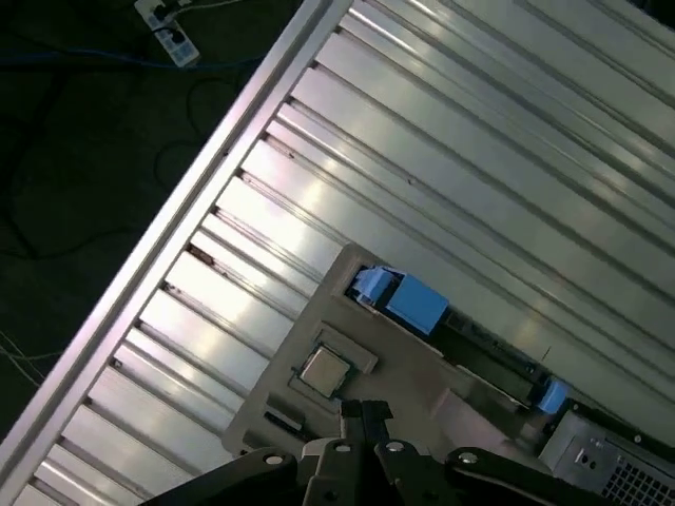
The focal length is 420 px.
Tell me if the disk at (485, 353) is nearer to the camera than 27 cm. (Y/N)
Y.
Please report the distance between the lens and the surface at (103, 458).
About 35.9 cm.
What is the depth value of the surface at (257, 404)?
About 35.6 cm.
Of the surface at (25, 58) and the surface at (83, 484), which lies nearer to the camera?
The surface at (83, 484).
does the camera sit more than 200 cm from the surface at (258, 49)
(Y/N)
N.
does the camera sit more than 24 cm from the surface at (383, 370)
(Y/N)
Y.
